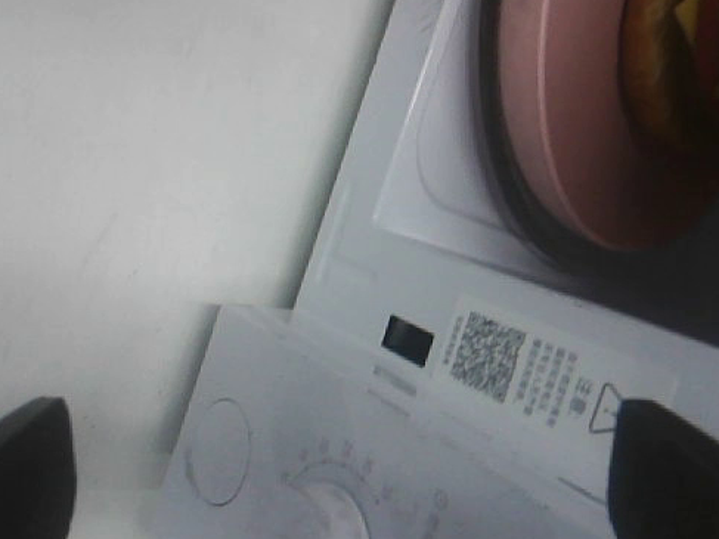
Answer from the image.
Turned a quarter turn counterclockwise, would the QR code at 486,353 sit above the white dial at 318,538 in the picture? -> yes
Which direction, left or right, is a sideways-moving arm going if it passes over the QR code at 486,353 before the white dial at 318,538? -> left
